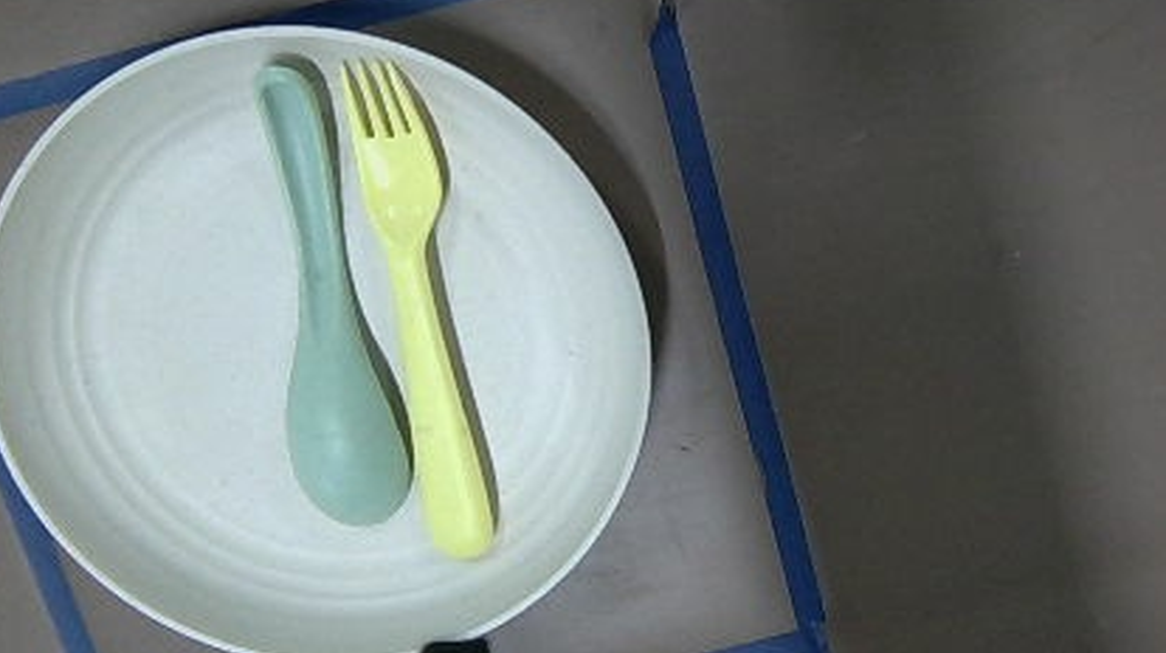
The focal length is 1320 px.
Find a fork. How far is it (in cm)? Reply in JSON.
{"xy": [418, 339], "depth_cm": 41.0}
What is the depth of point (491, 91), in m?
0.379
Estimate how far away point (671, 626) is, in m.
0.450
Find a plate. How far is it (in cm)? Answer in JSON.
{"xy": [130, 375], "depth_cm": 42.0}
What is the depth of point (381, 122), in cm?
39.5
